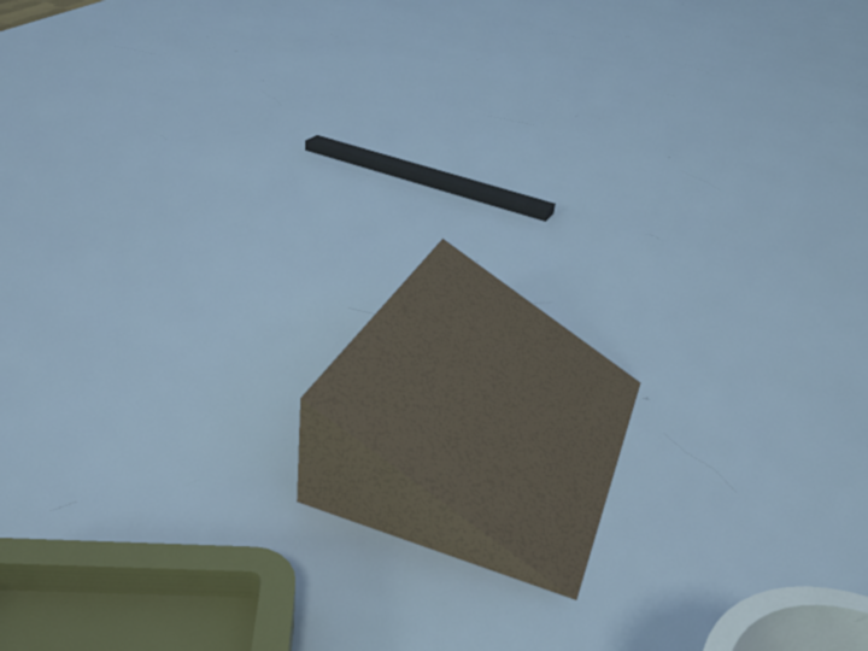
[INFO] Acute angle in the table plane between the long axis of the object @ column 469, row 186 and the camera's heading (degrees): 67
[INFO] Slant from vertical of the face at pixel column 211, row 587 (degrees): 0
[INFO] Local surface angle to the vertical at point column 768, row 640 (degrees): 5
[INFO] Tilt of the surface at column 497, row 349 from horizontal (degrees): 24
